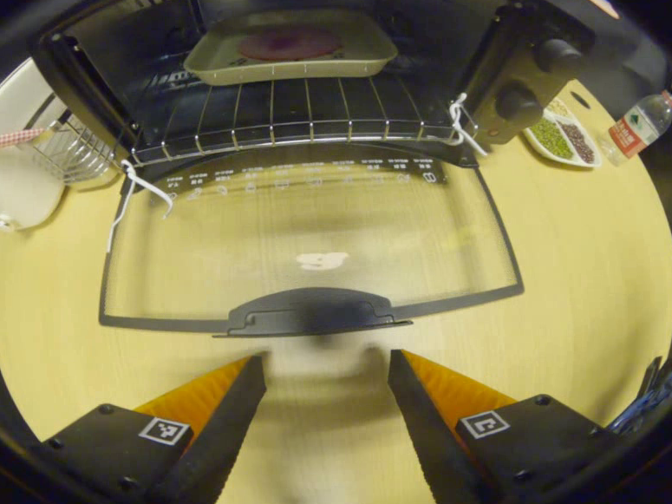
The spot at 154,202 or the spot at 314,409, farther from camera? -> The spot at 154,202
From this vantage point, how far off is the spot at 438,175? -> 22.6 centimeters
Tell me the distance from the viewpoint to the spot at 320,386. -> 16.9 centimeters
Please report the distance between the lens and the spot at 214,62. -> 15.8 centimeters
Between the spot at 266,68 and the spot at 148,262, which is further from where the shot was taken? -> The spot at 148,262
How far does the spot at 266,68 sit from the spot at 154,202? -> 16.2 centimeters
